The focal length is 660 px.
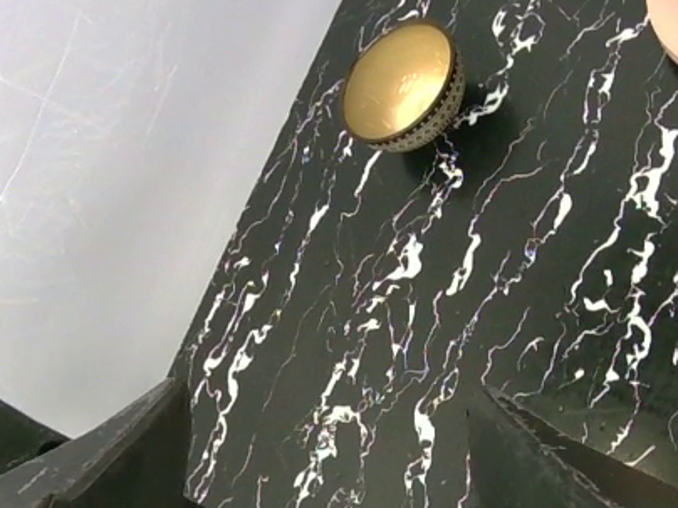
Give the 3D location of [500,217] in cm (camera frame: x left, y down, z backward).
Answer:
(-12.4, -2.8, -51.1)

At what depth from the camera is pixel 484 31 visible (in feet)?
1.933

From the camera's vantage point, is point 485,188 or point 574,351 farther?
point 485,188

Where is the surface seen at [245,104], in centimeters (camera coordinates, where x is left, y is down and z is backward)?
(10.1, -16.1, -73.1)

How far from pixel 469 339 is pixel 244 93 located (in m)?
0.391

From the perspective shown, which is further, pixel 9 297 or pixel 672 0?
pixel 9 297

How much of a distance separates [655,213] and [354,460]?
28.5cm

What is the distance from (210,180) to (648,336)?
1.576 feet

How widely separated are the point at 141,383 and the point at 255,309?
0.191 meters

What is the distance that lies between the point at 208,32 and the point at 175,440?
62.5cm

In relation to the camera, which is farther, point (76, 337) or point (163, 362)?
point (163, 362)

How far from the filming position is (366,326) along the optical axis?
1.824ft

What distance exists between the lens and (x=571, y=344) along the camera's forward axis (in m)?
0.440

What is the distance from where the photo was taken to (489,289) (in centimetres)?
49.5

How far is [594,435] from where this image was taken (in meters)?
0.409

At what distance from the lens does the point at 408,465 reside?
1.584 feet

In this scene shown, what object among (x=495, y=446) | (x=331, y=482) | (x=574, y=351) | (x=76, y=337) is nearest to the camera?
(x=495, y=446)

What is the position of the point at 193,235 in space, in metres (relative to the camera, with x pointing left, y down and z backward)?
(0.161, -0.019, -0.731)

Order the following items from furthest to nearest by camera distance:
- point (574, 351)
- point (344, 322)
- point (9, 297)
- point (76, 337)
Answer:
point (76, 337) → point (9, 297) → point (344, 322) → point (574, 351)

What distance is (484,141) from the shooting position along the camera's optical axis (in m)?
0.547

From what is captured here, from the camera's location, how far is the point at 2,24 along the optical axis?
563mm

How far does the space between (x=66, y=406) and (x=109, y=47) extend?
36.7 centimetres

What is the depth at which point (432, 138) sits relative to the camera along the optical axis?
546 mm
